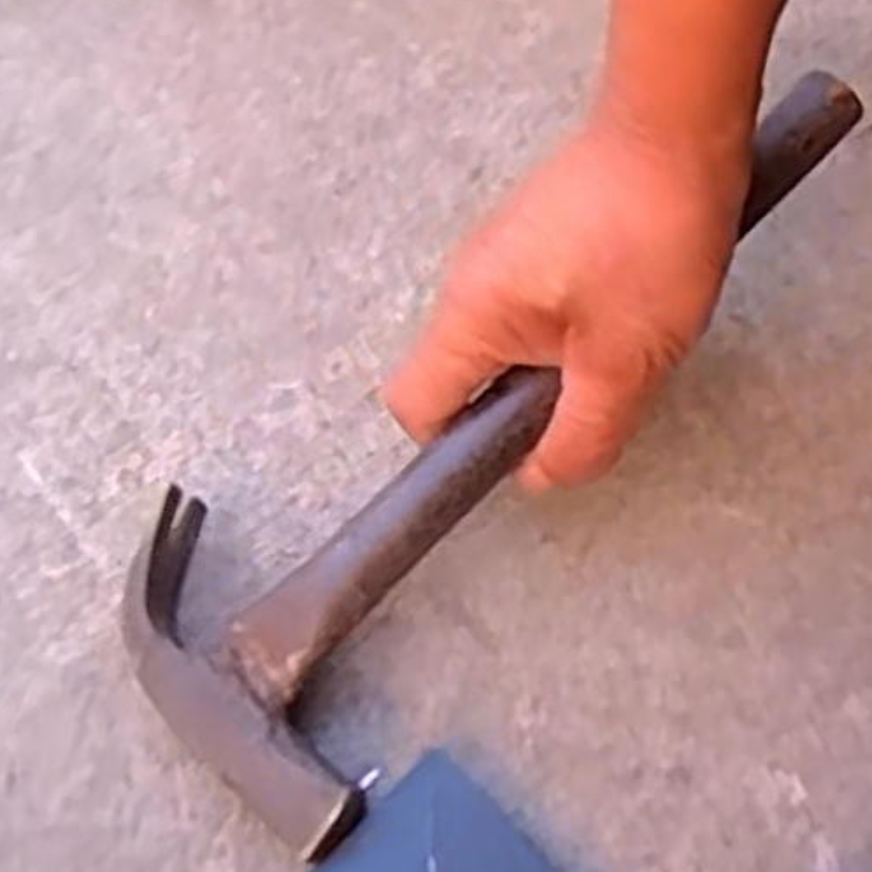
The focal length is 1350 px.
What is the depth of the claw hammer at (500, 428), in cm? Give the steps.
Edges: (824, 69), (276, 836)
Real size parallel to the image plane: about 30.9 cm
Apparent size = sqrt((824 - 276)^2 + (836 - 69)^2) = 943 px
Distance from the camera = focal length * real size / apparent size = 1350 * 30.9 / 943 = 44.2 cm
